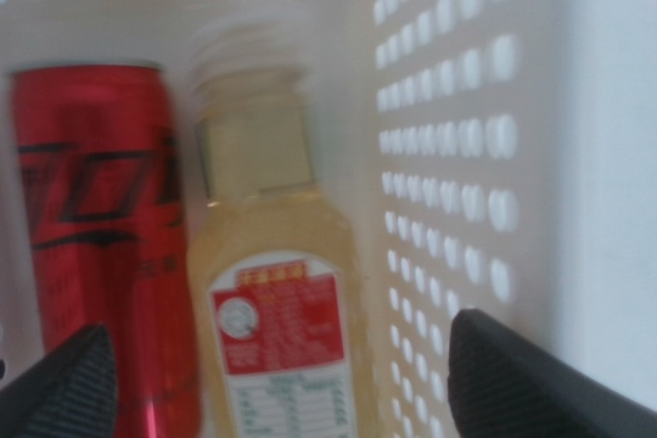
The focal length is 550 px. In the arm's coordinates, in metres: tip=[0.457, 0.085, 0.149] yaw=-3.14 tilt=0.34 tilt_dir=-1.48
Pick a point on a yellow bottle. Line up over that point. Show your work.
Yellow bottle: at (274, 303)
Where the gripper would land: (290, 303)
Error right in the picture ≈ -0.005 m
Error up in the picture ≈ 0.000 m
Picture right, in the arm's axes = (cos(yaw), sin(yaw)) = (cos(-3.14), sin(-3.14)) = (-1.000, -0.002)
Picture up, in the arm's axes = (-sin(yaw), cos(yaw)) = (0.002, -1.000)
Move = error right · picture right + error up · picture up = -0.005 · (-1.000, -0.002) + 0.000 · (0.002, -1.000) = (0.005, 0.000) m
New position = tip + move = (0.457, 0.085) + (0.005, 0.000) = (0.462, 0.085) m
Length of the move = √(0.005² + 0.000²) = 0.005 m
Lined up before the move (within 0.02 m)? 0.005 < 0.02, so yes
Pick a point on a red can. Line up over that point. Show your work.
Red can: at (97, 231)
Where the gripper would land: (290, 303)
Error right in the picture ≈ -0.059 m
Error up in the picture ≈ 0.025 m
Picture right, in the arm's axes = (cos(yaw), sin(yaw)) = (cos(-3.14), sin(-3.14)) = (-1.000, -0.002)
Picture up, in the arm's axes = (-sin(yaw), cos(yaw)) = (0.002, -1.000)
Move = error right · picture right + error up · picture up = -0.059 · (-1.000, -0.002) + 0.025 · (0.002, -1.000) = (0.059, -0.025) m
New position = tip + move = (0.457, 0.085) + (0.059, -0.025) = (0.516, 0.060) m
Length of the move = √(0.059² + (-0.025)²) = 0.064 m
Lined up before the move (within 0.02 m)? 0.064 ≥ 0.02, so no
